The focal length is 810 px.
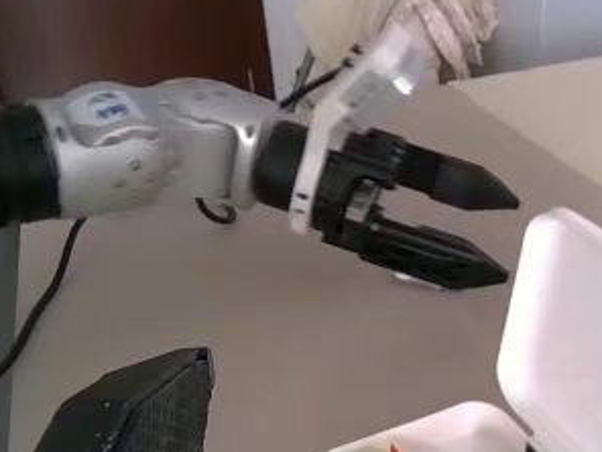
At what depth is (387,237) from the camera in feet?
1.337

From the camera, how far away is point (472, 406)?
1.130 ft

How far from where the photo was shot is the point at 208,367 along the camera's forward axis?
4.02 inches

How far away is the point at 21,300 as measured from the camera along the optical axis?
483mm

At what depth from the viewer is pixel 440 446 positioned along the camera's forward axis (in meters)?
0.338

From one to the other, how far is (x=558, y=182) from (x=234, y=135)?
283mm

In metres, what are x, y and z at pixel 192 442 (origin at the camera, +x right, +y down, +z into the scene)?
(-0.013, 0.025, 0.093)

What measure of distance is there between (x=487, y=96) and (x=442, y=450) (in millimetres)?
517

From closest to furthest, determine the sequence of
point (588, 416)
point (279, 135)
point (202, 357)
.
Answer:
point (202, 357)
point (588, 416)
point (279, 135)

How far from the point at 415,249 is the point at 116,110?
16.2 centimetres

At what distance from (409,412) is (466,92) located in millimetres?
490

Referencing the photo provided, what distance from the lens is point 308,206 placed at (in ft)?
1.352

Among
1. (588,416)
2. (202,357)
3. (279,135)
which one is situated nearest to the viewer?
(202,357)

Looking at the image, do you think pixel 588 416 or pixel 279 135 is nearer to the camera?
pixel 588 416

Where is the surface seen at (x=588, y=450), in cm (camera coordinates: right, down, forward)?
(11.2, 8.7, 29.8)

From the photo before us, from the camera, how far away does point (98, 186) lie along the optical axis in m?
0.406

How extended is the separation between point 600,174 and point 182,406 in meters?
0.567

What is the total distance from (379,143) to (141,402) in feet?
1.155

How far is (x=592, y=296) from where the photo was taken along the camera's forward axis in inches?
11.45

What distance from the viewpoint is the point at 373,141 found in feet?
1.385

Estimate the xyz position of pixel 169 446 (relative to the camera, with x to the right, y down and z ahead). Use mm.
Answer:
(-14, 23, 85)

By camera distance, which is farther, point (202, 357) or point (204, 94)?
point (204, 94)
